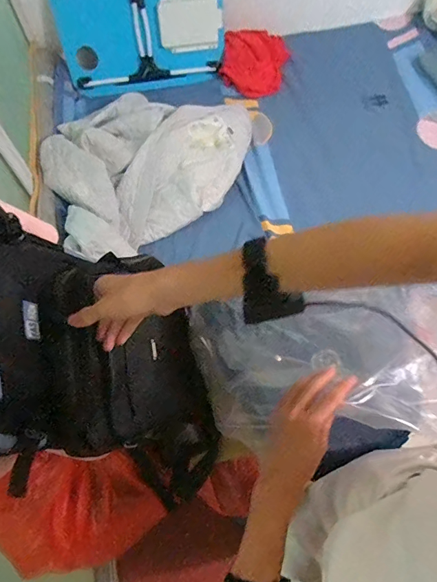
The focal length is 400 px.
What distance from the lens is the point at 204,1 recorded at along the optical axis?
1.582m

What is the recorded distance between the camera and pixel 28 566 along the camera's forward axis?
62.9 centimetres

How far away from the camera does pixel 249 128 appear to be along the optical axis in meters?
1.548

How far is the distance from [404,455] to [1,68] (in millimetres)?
1687

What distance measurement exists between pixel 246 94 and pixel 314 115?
29.7 centimetres

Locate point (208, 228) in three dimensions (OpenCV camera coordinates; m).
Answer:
(-0.037, -0.200, 1.375)

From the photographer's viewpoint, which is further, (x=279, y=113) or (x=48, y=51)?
(x=279, y=113)

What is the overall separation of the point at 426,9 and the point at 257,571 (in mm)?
2081

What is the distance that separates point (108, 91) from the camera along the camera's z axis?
168.4cm

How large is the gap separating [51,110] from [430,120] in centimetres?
136.8

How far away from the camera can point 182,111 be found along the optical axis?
4.433ft

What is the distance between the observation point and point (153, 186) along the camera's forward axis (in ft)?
4.388

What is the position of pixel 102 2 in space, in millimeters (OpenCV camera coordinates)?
(-404, -983, 1518)

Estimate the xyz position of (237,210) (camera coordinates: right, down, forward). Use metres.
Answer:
(0.060, -0.263, 1.399)

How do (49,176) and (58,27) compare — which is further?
(58,27)

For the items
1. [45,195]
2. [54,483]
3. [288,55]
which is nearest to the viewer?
[54,483]

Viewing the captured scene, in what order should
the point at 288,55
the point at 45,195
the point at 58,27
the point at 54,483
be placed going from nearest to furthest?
the point at 54,483 < the point at 45,195 < the point at 58,27 < the point at 288,55

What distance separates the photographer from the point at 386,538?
13.41 inches

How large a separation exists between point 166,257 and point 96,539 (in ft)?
2.859

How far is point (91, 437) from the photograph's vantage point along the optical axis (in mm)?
576

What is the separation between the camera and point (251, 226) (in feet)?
4.547

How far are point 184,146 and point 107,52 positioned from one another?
58.8 cm
